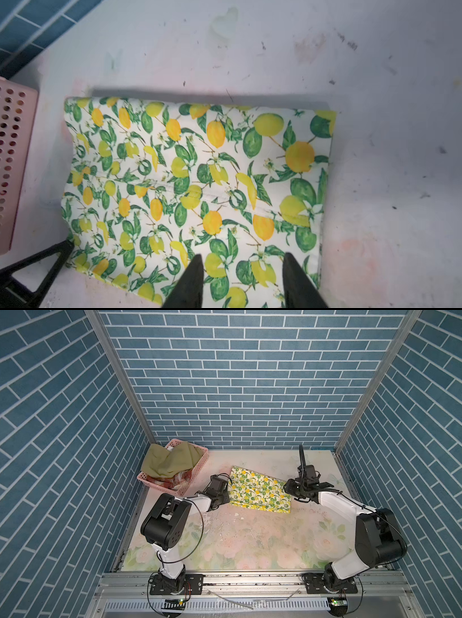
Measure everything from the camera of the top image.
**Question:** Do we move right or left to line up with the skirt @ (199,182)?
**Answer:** The answer is left.

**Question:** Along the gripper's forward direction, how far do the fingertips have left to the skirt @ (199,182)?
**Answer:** Something like 0.106m.

